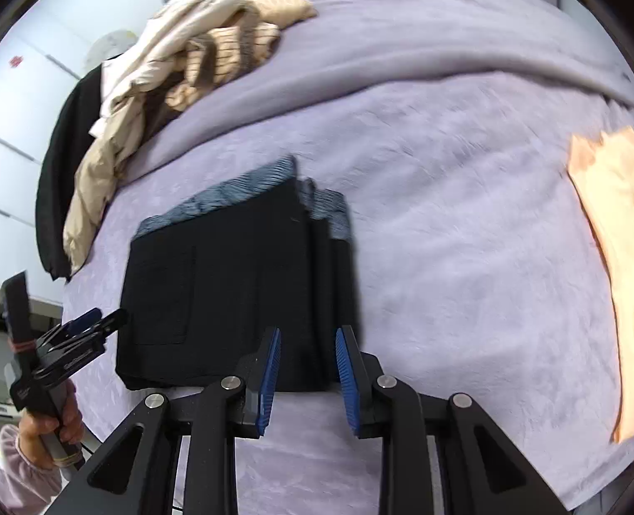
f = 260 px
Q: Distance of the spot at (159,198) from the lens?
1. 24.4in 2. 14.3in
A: 2
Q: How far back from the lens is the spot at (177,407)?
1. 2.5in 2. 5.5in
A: 1
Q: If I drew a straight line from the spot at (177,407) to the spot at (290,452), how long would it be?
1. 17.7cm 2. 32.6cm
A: 1
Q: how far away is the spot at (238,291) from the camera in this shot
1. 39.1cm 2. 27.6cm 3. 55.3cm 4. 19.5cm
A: 4
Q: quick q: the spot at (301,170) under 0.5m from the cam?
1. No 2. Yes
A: 2
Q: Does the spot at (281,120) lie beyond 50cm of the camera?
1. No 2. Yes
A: 1
